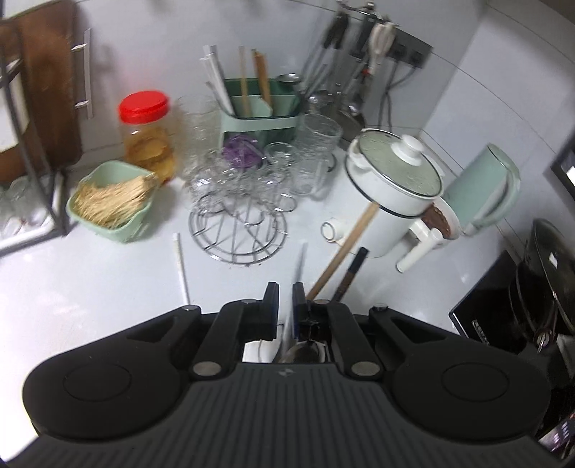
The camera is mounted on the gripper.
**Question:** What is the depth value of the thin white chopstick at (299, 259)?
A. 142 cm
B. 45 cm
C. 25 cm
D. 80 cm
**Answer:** B.

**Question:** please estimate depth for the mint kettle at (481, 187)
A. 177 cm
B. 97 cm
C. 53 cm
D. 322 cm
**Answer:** C.

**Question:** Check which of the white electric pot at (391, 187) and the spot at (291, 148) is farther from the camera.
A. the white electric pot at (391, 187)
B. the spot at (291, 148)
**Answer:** B.

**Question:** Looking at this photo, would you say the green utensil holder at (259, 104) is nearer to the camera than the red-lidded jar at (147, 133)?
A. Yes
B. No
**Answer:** B.

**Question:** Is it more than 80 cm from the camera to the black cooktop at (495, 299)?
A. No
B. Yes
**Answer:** A.

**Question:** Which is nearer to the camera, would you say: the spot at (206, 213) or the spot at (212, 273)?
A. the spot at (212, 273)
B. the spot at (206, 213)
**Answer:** A.

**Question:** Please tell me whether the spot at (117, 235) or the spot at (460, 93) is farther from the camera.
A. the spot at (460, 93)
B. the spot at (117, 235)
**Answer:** A.

